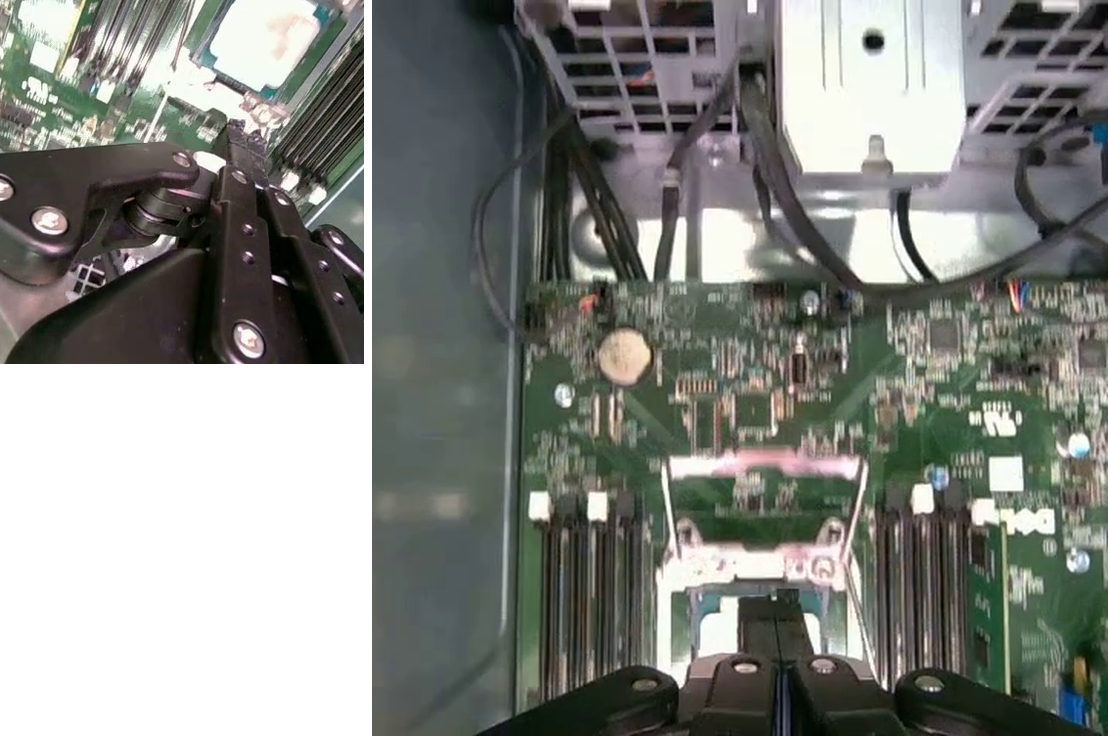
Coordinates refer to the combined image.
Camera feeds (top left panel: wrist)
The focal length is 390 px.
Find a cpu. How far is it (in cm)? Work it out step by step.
Location: (270, 29)
Edge pixels: (228, 11), (300, 59)
Size in the image = √((300 - 228)² + (59 - 11)²) = 87 px
Real size ≈ 4.3 cm
Distance from the camera = focal length × real size / size in the image = 390 × 4.3 / 87 = 19.3 cm
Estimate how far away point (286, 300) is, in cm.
8.8
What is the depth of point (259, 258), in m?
0.085
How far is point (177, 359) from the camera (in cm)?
6.2
